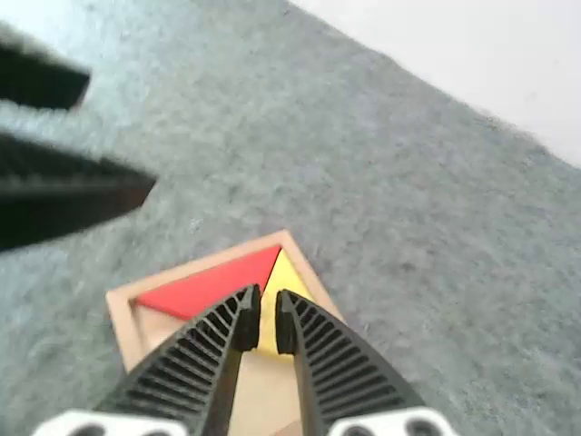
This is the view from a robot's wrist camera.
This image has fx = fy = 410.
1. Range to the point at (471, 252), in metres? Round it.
0.34m
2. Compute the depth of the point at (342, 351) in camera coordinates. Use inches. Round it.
4in
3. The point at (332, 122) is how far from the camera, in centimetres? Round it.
41cm
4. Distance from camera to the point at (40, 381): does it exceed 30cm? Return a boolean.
false
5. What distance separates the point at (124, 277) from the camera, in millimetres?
275mm
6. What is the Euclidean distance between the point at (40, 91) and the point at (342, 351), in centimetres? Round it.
11cm
